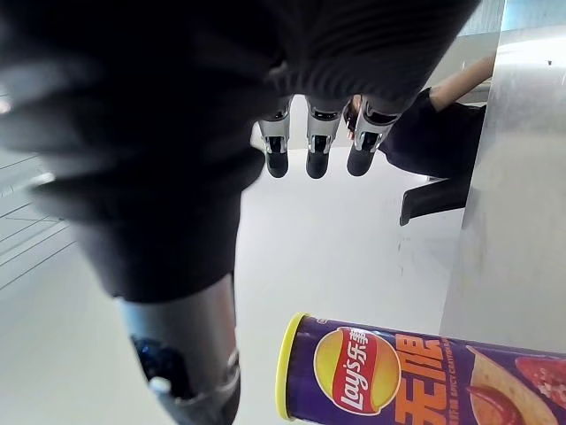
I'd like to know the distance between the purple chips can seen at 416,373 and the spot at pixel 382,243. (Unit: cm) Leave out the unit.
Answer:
113.1
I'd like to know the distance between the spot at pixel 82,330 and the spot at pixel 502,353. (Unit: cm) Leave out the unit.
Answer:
126.2
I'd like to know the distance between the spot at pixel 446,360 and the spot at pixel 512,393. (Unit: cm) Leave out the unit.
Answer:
2.9
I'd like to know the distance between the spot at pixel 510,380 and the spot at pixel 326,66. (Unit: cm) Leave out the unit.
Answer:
16.8
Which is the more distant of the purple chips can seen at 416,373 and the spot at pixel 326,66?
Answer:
purple chips can seen at 416,373
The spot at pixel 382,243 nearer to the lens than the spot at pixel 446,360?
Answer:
no
